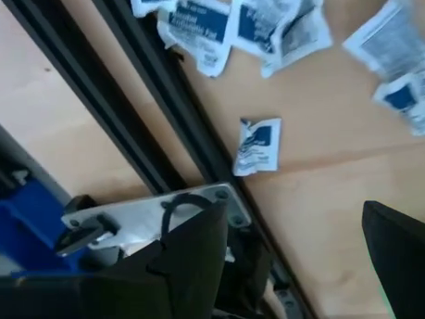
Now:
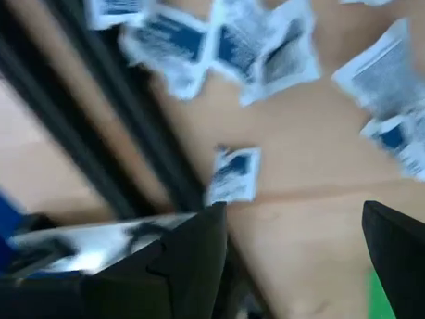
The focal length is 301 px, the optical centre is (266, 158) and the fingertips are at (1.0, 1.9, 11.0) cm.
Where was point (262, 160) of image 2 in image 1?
[282, 130]
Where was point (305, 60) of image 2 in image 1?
[318, 31]
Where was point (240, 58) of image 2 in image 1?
[261, 32]
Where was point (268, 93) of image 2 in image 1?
[286, 64]
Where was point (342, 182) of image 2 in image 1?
[357, 146]
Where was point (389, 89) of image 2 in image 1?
[396, 52]
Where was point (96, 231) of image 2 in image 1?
[136, 206]
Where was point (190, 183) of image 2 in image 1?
[219, 155]
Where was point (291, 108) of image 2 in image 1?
[307, 78]
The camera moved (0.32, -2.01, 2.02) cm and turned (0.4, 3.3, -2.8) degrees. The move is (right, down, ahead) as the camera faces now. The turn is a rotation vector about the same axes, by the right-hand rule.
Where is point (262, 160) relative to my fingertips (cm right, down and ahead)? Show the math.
In image 1: (282, 130)
Lens distortion: small
Corrected for the turn = (282, 130) rotated by (-0.4, -3.3, 2.8) degrees = (266, 133)
Parallax in y = 133 - 160 = -27 px
Pixels from centre = 133 - 158 = -25 px
Depth = (focal length * move down - pixels from centre * move ahead) / parallax = (301 * (-2.01) - (-25) * 2.02) / (-27) = (-605.01 - (-50.5)) / (-27) = -554.51 / (-27) = 20.5 cm
Right of the camera = (x - centre x) * depth / focal length = (262 - 266) * 20.5 / 301 = -0.3 cm
Down from the camera = (y - centre y) * depth / focal length = (160 - 158) * 20.5 / 301 = 0.1 cm
Offset = (right, down, depth) - fingertips = (-0.3, 0.1, 20.5) - (1.0, 1.9, 11.0) = (-1.3, -1.8, 9.5) cm
Would the fingertips close on that exact spot? no
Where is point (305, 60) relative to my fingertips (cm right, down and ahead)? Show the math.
In image 1: (318, 31)
Lens distortion: small
Corrected for the turn = (318, 31) rotated by (-0.4, -3.3, 2.8) degrees = (306, 37)
Parallax in y = 37 - 60 = -23 px
Pixels from centre = 37 - 158 = -121 px
Depth = (focal length * move down - pixels from centre * move ahead) / parallax = (301 * (-2.01) - (-121) * 2.02) / (-23) = (-605.01 - (-244.42)) / (-23) = -360.59 / (-23) = 15.7 cm
Right of the camera = (x - centre x) * depth / focal length = (305 - 266) * 15.7 / 301 = 2.0 cm
Down from the camera = (y - centre y) * depth / focal length = (60 - 158) * 15.7 / 301 = -5.1 cm
Offset = (right, down, depth) - fingertips = (2.0, -5.1, 15.7) - (1.0, 1.9, 11.0) = (1.0, -7.0, 4.7) cm
Would the fingertips close on that exact spot? no
